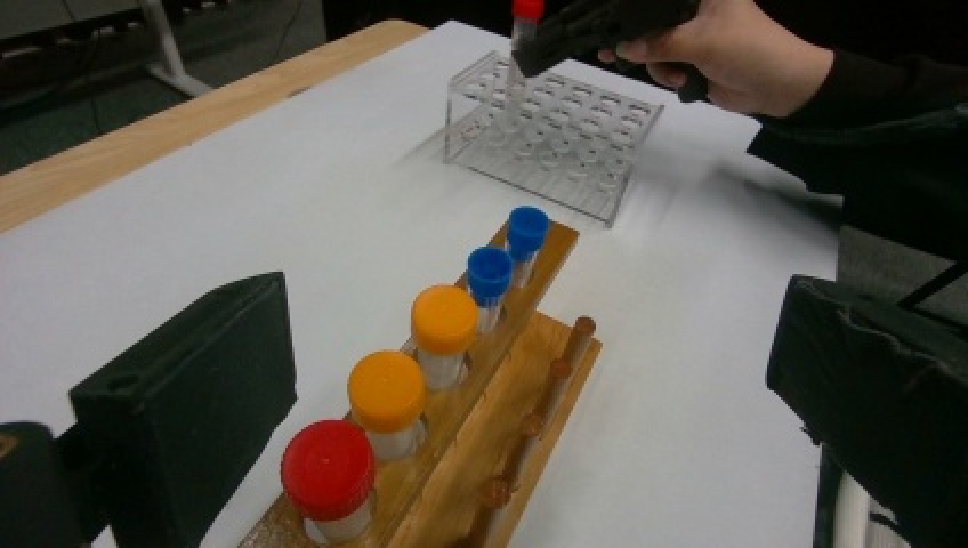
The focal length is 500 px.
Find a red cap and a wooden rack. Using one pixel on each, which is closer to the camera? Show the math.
Red cap: pixel (329, 466), depth ≈ 11.4 cm
Wooden rack: pixel (537, 343), depth ≈ 28.7 cm
Compare the depths: 11.4 < 28.7
Answer: red cap
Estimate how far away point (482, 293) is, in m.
0.174
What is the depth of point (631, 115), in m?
0.379
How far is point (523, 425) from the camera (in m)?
0.189
